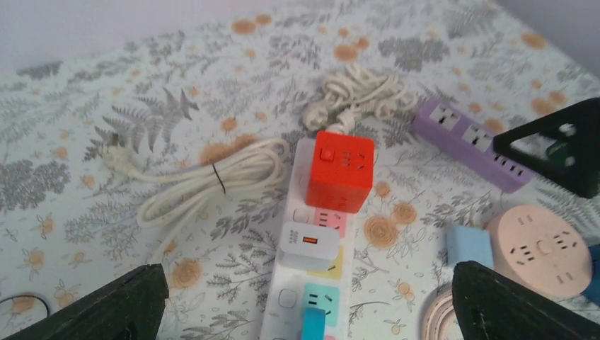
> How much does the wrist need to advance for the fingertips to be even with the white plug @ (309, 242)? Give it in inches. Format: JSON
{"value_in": 5.6}
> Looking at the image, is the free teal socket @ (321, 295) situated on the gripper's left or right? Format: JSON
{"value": "right"}
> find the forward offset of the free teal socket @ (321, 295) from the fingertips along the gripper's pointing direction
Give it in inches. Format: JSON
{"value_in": 5.6}
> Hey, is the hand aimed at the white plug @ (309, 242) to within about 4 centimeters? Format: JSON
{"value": false}
